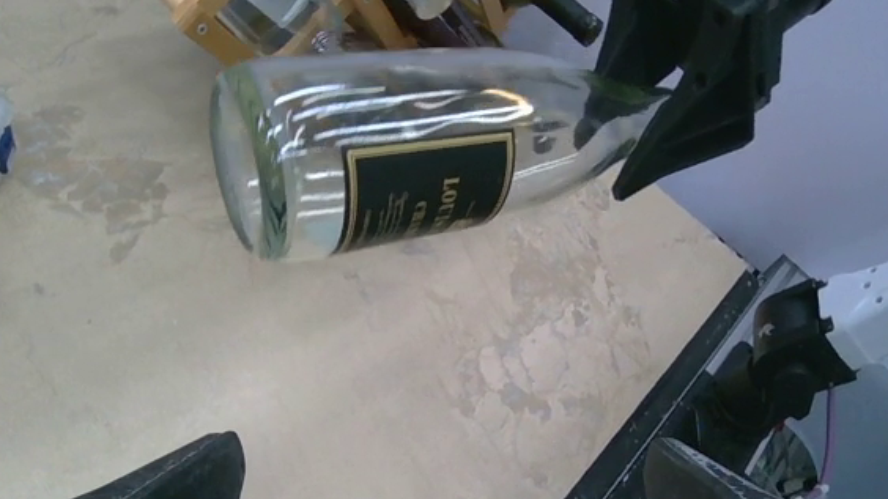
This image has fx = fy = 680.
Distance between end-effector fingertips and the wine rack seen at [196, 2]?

42.0 cm in a straight line.

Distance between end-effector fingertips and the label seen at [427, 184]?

15.4 cm in a straight line.

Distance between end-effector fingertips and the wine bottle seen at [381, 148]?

15.1 cm in a straight line.

